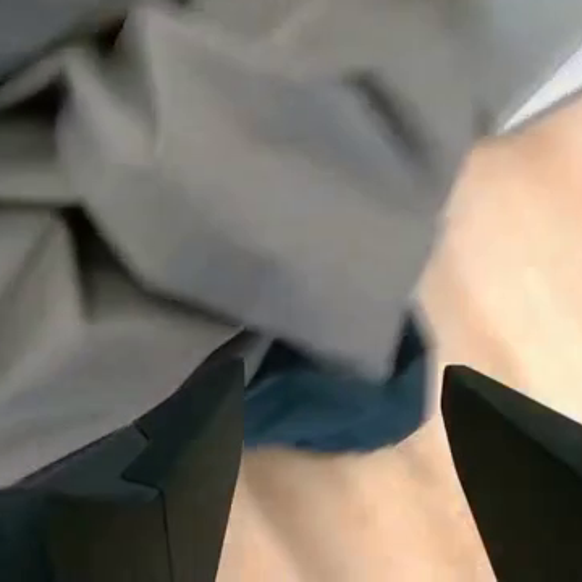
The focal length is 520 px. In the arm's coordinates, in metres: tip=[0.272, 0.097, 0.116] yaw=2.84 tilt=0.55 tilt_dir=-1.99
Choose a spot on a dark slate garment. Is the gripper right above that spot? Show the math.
Dark slate garment: at (335, 403)
Spot straight below the gripper: (306, 386)
Gap right in the image ≈ 0.013 m
Gap up in the image ≈ -0.007 m
Image right, in the arm's axes = (cos(yaw), sin(yaw)) = (cos(2.84), sin(2.84)) = (-0.955, 0.297)
Image up, in the arm's axes = (-sin(yaw), cos(yaw)) = (-0.297, -0.955)
Move = gap right · image right + gap up · image up = 0.013 · (-0.955, 0.297) + (-0.007) · (-0.297, -0.955) = (-0.010, 0.011) m
New position = tip + move = (0.272, 0.097) + (-0.010, 0.011) = (0.262, 0.108) m
Length of the move = √((-0.010)² + 0.011²) = 0.015 m
Lined up (within 0.02 m)? 0.015 < 0.02, so yes
